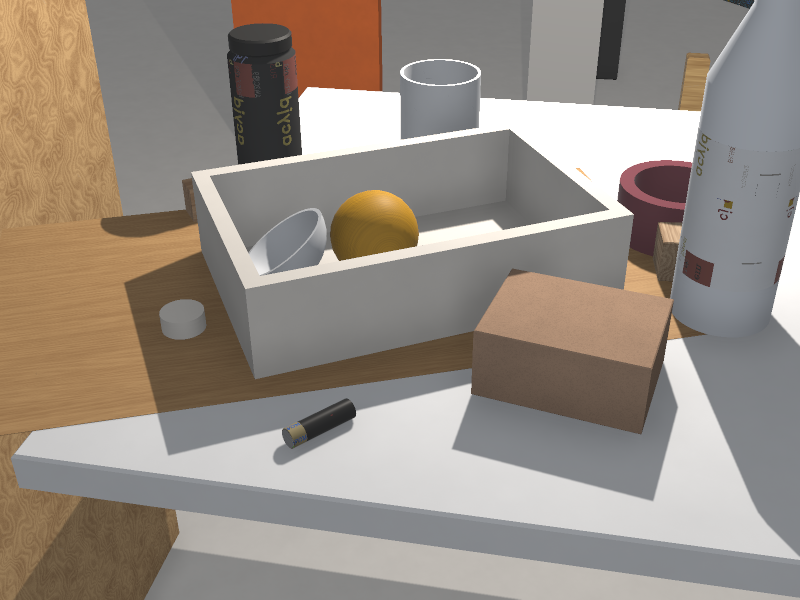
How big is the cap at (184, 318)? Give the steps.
Real span ≈ 3.2 cm
Edges: (161, 323), (204, 315)
Span in the image = √((204 − 161)² + (323 − 315)²) = 44 px
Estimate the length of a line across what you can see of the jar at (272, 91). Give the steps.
Real span ≈ 6.2 cm
Edges: (231, 95), (297, 89)
Span in the image = √((297 − 231)² + (95 − 89)²) = 66 px
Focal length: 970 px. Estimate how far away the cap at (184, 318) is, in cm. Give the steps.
Depth = focal length × real span ÷ span in the image = 970 × 3.2 ÷ 44 = 70.5 cm
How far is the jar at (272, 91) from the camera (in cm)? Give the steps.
Depth = focal length × real span ÷ span in the image = 970 × 6.2 ÷ 66 = 91.1 cm
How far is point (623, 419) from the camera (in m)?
0.633
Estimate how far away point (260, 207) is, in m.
0.832
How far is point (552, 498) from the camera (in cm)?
58.6
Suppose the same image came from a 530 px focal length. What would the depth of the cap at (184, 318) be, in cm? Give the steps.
Depth = focal length × real span ÷ span in the image = 530 × 3.2 ÷ 44 = 38.5 cm
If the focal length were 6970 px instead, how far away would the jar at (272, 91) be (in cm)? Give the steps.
Depth = focal length × real span ÷ span in the image = 6970 × 6.2 ÷ 66 = 654.8 cm
